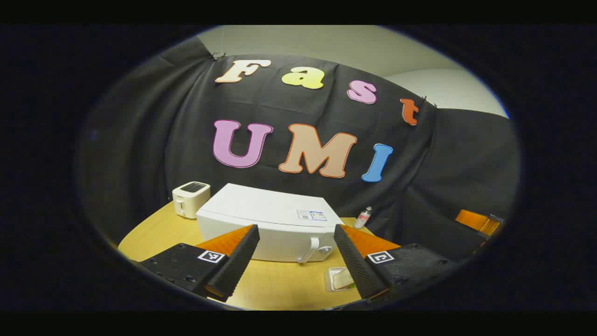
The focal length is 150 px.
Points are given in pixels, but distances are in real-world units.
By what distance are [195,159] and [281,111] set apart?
0.53 meters

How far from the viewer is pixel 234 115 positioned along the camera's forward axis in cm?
64.6

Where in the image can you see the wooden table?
(154, 233)

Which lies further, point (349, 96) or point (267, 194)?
point (349, 96)

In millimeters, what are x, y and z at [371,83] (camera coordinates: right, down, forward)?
(426, -577, 656)

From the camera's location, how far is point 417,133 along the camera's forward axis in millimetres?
632

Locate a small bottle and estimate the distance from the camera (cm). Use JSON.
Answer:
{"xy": [363, 217], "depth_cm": 67.6}

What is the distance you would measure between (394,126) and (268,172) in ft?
2.38

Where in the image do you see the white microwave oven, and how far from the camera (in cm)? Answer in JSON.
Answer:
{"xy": [266, 219], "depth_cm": 36.4}

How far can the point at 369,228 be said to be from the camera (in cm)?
77.6

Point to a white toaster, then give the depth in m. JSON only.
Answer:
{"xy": [190, 199], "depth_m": 0.482}

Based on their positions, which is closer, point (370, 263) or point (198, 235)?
point (370, 263)

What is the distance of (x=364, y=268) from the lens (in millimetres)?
61

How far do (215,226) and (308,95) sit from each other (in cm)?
71.0

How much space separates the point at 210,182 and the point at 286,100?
615 millimetres

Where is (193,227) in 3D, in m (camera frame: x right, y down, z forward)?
(-0.455, 0.277, 0.481)

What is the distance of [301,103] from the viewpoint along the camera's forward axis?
64.6 centimetres

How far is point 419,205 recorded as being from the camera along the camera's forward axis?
652 mm

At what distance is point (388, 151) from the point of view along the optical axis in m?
0.67

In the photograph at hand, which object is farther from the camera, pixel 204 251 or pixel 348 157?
pixel 348 157

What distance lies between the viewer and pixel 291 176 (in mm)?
702
